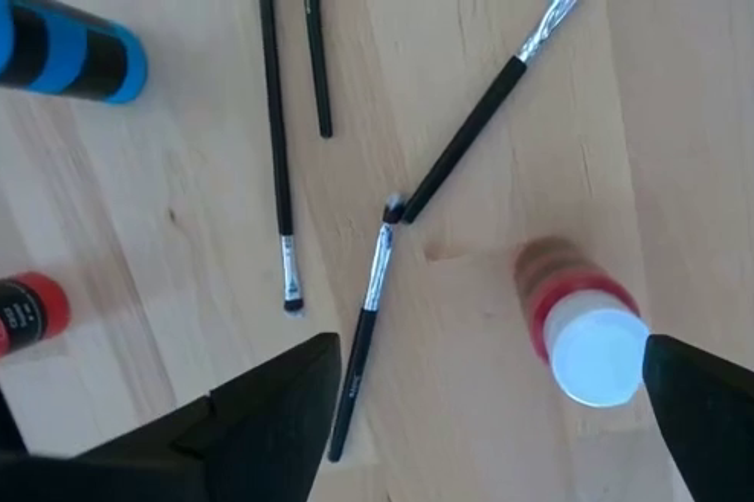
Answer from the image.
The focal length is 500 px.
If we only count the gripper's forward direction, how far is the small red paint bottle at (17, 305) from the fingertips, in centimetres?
That'd be 10.0 centimetres.

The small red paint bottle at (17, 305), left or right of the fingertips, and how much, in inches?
About 7.9 inches to the left.

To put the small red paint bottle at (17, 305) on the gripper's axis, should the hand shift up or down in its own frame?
Move the gripper down.

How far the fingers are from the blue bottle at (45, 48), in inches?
7.1 inches from the fingertips.

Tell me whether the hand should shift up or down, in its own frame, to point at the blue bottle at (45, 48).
Go up.

